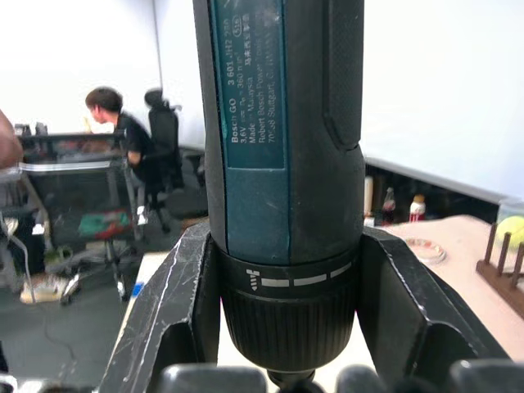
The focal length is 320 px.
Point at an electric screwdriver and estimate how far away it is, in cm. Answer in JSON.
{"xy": [281, 60], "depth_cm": 6.0}
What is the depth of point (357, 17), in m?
0.063
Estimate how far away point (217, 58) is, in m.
0.063
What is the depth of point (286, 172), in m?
0.065
